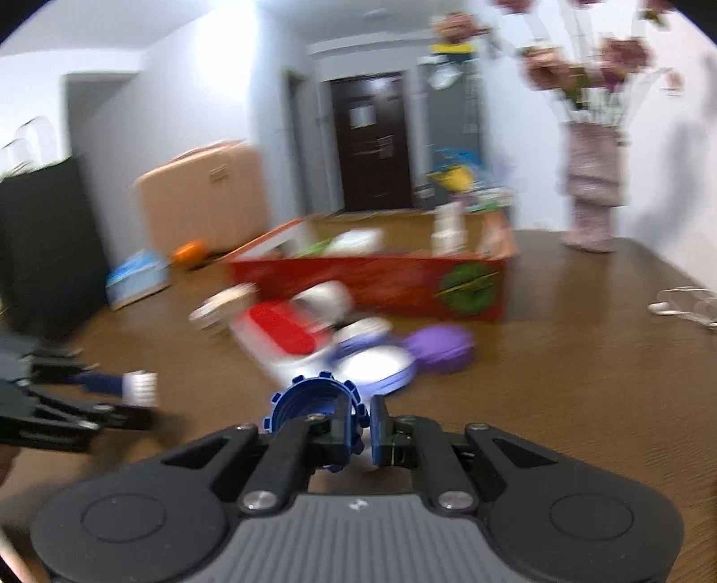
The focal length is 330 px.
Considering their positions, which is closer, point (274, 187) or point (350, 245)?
point (350, 245)

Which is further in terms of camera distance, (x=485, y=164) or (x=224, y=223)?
(x=485, y=164)

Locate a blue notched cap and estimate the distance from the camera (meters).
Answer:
(314, 399), 0.140 meters

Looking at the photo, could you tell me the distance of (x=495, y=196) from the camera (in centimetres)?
179.3

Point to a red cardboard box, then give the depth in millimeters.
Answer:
(372, 280), 325 millimeters

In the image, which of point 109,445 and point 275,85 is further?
point 275,85

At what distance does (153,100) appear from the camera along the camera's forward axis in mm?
2265

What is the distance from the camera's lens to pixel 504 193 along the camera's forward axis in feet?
5.90

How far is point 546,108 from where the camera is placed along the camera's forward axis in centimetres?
101.8

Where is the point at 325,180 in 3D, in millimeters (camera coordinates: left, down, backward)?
(477, -1979, -4307)

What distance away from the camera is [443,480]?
63 millimetres

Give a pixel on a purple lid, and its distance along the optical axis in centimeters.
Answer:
(442, 350), 25.5 centimeters

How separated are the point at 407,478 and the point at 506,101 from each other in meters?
2.19

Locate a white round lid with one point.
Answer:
(379, 366)

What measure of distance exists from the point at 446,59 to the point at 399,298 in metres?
3.05

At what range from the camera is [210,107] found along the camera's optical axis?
7.494 ft

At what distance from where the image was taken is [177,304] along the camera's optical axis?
1.477 ft

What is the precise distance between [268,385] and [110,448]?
0.15 meters

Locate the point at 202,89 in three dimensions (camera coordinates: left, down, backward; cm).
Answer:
(141.7, -210.8, -220.2)

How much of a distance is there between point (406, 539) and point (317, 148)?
4.59 meters

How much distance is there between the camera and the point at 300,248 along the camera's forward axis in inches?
20.66
